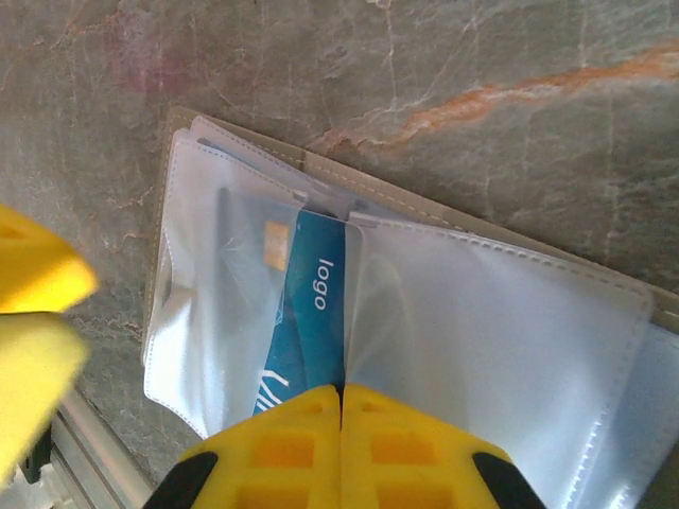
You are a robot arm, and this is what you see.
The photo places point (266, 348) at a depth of 10.5 centimetres.
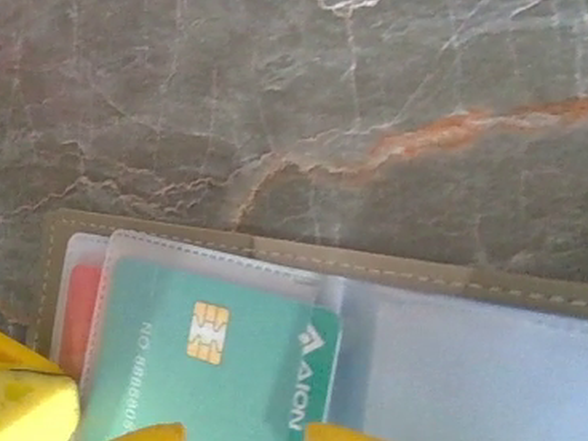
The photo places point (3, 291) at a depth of 16.4 centimetres.
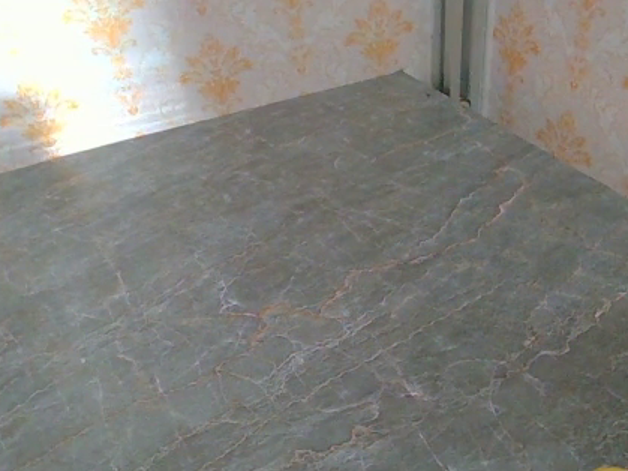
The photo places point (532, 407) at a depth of 21.7 centimetres.
